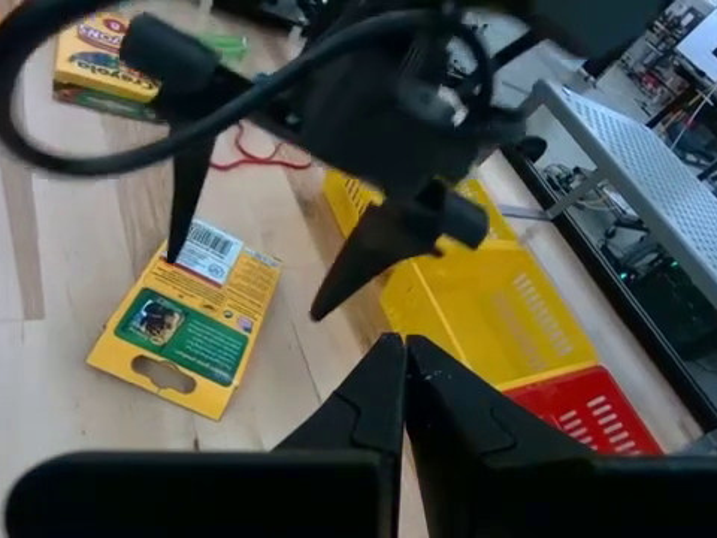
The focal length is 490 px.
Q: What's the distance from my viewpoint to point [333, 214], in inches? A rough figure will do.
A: Around 16 in
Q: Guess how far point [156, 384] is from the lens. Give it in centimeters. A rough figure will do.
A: Around 23 cm
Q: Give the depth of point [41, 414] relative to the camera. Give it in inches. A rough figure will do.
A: Around 8 in
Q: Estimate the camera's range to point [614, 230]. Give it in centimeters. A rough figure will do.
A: Around 340 cm
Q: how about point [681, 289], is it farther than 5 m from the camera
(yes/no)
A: No
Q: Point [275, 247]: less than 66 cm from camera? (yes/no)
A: Yes
